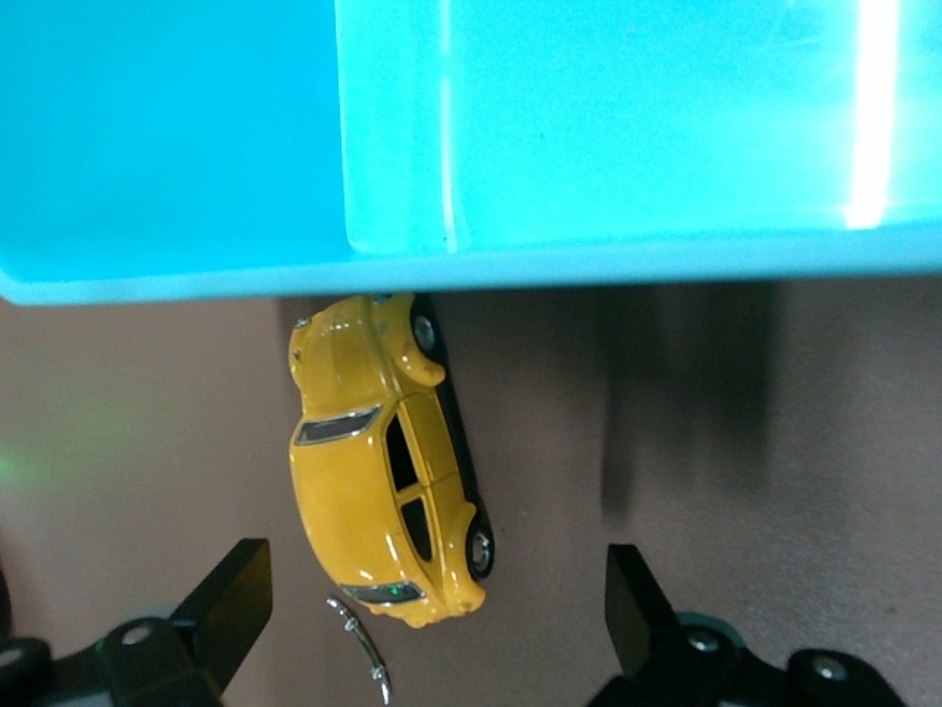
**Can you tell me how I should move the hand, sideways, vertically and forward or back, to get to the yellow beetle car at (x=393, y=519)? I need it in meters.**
Left: 0.012 meters, up: 0.019 meters and back: 0.005 meters.

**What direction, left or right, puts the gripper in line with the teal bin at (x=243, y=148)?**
Left.

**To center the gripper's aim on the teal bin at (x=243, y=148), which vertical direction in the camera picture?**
Up.

